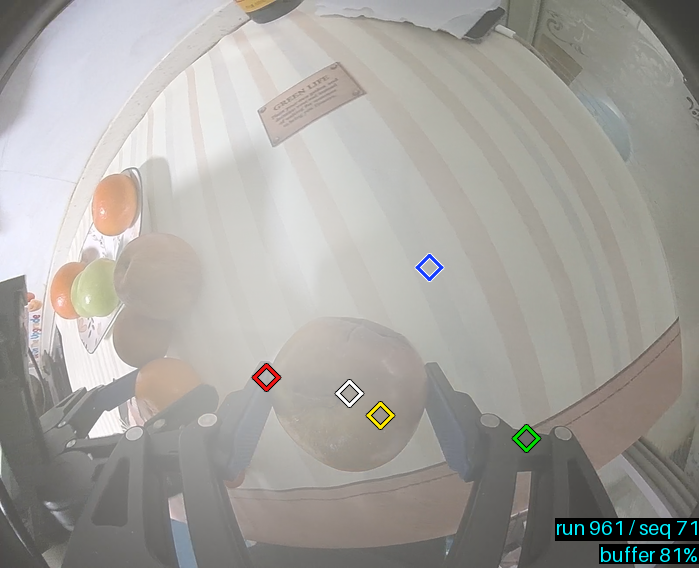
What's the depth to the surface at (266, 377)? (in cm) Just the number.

9.7

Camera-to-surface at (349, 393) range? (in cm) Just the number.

8.2

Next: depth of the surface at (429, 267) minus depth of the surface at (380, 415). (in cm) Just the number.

5.1

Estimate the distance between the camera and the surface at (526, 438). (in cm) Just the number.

6.2

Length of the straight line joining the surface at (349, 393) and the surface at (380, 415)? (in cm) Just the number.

1.3

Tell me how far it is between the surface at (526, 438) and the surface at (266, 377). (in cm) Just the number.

9.5

